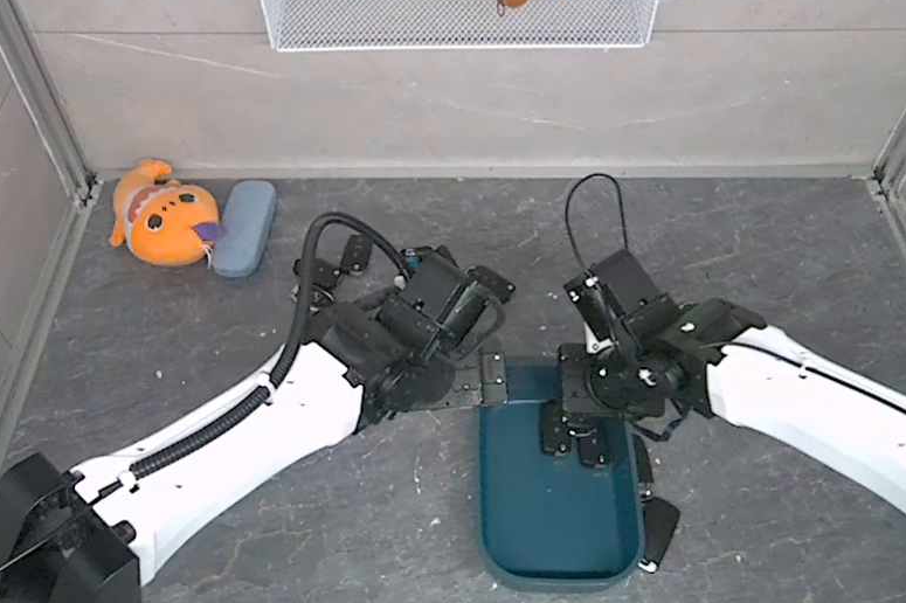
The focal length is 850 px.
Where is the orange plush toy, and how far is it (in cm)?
(161, 219), 107.0 cm
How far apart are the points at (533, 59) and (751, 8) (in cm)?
27.6
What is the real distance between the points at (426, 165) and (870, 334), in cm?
63.6
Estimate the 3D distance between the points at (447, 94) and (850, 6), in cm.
52.0
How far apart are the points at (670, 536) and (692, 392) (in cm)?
32.8
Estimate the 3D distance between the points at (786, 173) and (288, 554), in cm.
86.8
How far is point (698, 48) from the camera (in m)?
1.106
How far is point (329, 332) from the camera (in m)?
0.592
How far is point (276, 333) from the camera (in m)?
1.067
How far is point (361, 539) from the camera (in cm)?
89.4
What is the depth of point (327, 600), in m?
0.858
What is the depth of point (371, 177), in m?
1.236
